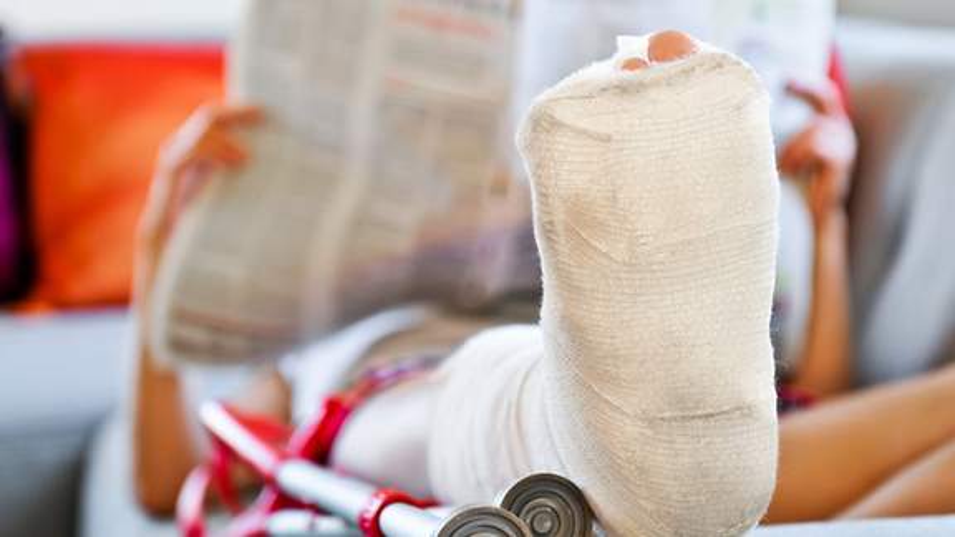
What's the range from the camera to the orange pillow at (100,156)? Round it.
About 3.1 meters.

